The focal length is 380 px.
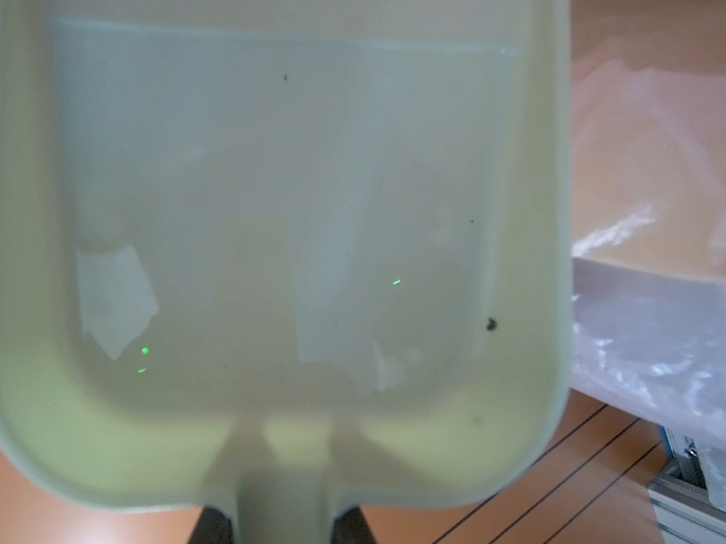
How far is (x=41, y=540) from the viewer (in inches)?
9.66

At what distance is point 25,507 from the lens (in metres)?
0.240

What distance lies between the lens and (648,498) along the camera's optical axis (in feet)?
1.635

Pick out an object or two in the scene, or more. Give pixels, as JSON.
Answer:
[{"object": "dustpan", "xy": [268, 204]}]

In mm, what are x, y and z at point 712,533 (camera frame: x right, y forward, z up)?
(327, 448, -237)

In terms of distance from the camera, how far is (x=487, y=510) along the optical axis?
1.302ft

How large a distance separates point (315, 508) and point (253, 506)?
0.042 feet

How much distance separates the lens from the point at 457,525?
38.5cm

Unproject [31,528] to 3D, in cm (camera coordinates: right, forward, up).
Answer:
(-25.3, 24.2, -18.6)

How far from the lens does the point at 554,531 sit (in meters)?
0.433

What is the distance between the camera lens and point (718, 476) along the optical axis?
1.383 ft

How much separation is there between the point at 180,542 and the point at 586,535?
41.4cm

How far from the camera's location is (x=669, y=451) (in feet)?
1.686

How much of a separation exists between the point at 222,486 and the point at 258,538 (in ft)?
0.039
